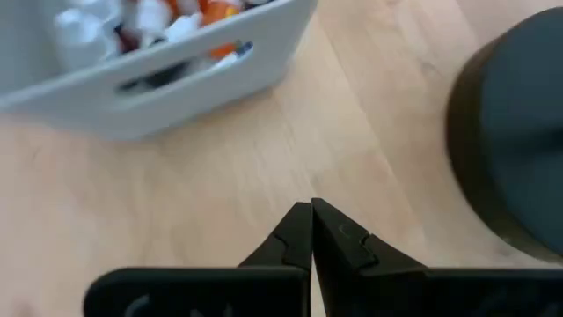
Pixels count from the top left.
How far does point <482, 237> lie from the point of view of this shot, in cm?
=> That's 16.4 centimeters.
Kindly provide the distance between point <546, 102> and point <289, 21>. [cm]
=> About 14.6 centimeters.
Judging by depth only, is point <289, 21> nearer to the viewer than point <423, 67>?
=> yes
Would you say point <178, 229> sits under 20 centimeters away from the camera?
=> yes
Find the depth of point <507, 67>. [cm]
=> It's roughly 15.4 centimeters from the lens.
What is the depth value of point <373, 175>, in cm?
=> About 16.5 centimeters.
